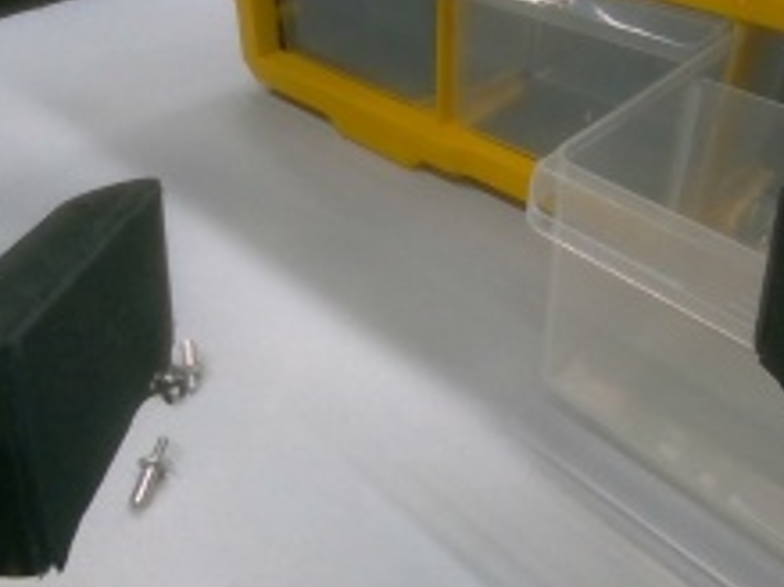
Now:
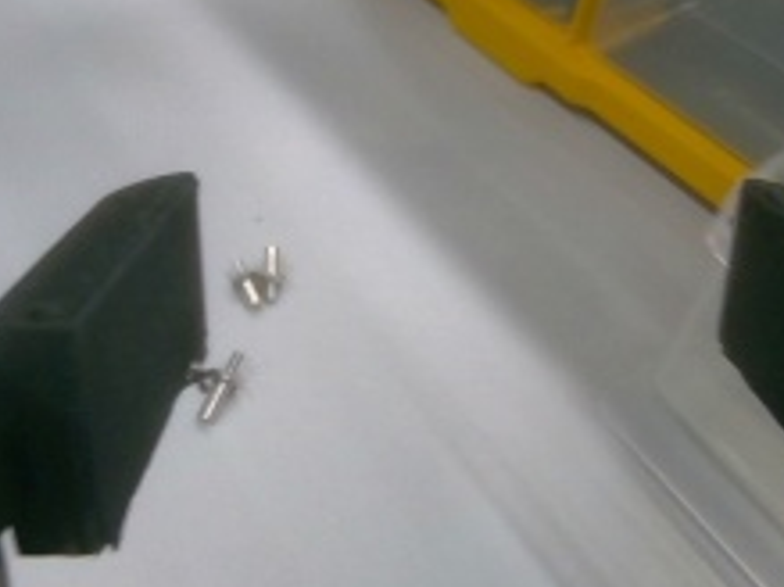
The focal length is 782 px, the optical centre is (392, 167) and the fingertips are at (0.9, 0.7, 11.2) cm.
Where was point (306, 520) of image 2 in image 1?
[242, 575]
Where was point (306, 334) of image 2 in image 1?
[227, 411]
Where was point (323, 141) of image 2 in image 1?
[229, 246]
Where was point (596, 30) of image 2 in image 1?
[458, 106]
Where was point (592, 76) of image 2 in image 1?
[464, 146]
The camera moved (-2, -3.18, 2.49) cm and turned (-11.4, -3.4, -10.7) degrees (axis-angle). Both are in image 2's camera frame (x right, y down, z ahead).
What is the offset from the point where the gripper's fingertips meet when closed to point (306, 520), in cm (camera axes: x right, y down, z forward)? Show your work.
Same point in image 1: (242, 575)
Lens distortion: small
With the camera's turn undone = (242, 575) rotated by (11.4, 3.4, 10.7) degrees = (246, 364)
Shift in y = 364 - 520 = -156 px
Pixels from centre = 364 - 167 = 197 px
Depth = (focal length · move down - pixels from centre · move ahead) / shift = (782 · (-3.18) - 197 · 2.49) / (-156) = (-2486.76 - 490.53) / (-156) = -2977.29 / (-156) = 19.1 cm
Right of the camera = (x - centre x) · depth / focal length = (306 - 392) · 19.1 / 782 = -2.1 cm
Down from the camera = (y - centre y) · depth / focal length = (520 - 167) · 19.1 / 782 = 8.6 cm
From the fingertips = (right, down, depth) - fingertips = (-2.1, 8.6, 19.1) - (0.9, 0.7, 11.2) = (-3.0, 7.9, 7.9) cm
Between the fingers? no
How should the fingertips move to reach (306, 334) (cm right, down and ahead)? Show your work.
Same point in image 1: (227, 411)
Lens distortion: small
With the camera's turn undone = (227, 411) rotated by (11.4, 3.4, 10.7) degrees = (254, 219)
Shift in y = 219 - 334 = -115 px
Pixels from centre = 219 - 167 = 52 px
Depth = (focal length · move down - pixels from centre · move ahead) / shift = (782 · (-3.18) - 52 · 2.49) / (-115) = (-2486.76 - 129.48) / (-115) = -2616.24 / (-115) = 22.7 cm
Right of the camera = (x - centre x) · depth / focal length = (306 - 392) · 22.7 / 782 = -2.5 cm
Down from the camera = (y - centre y) · depth / focal length = (334 - 167) · 22.7 / 782 = 4.8 cm
From the fingertips = (right, down, depth) - fingertips = (-2.5, 4.8, 22.7) - (0.9, 0.7, 11.2) = (-3.4, 4.1, 11.5) cm
Between the fingers? no
